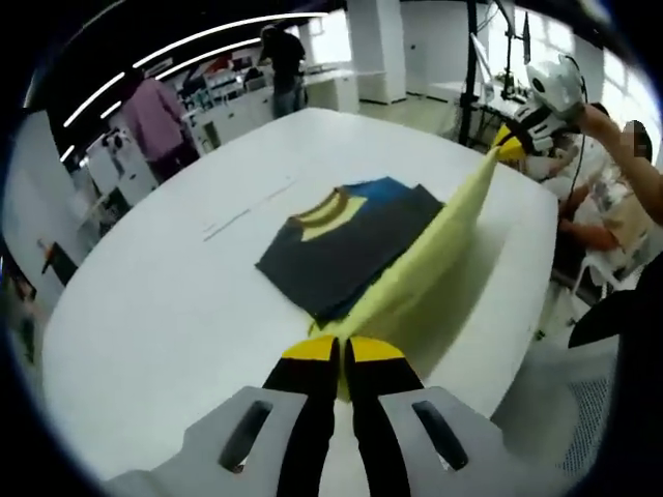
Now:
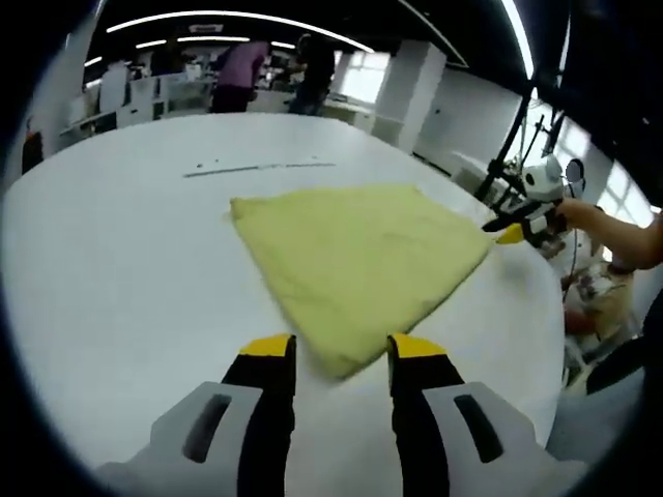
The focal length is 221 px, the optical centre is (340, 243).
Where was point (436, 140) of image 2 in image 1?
[424, 72]
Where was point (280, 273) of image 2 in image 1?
[276, 290]
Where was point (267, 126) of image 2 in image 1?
[249, 154]
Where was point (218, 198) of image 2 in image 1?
[231, 249]
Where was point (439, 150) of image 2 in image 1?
[431, 81]
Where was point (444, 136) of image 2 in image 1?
[430, 66]
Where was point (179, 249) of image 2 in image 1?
[221, 294]
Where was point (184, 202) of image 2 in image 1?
[212, 261]
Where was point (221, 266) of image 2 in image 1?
[246, 296]
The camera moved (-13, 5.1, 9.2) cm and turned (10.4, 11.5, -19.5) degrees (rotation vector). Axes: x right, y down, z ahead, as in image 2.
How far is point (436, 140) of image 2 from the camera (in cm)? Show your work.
In image 1: (424, 72)
Lens distortion: too large to triangulate
Estimated depth ≈ 421.1 cm
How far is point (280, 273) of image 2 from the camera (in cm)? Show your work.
In image 1: (276, 290)
Lens distortion: small
With the camera's turn undone = (276, 290) rotated by (-10.4, -11.5, 19.5) degrees = (198, 303)
Disparity in x = 198 − 280 = -82 px
Pixels from centre = 198 − 340 = -142 px
Depth = (focal length × move right − pixels from centre × move ahead) ÷ disparity = (221 × (-13) − (-142) × 9.2) ÷ (-82) = (-2873 − (-1306.4)) ÷ (-82) = -1566.6 ÷ (-82) = 19.1 cm
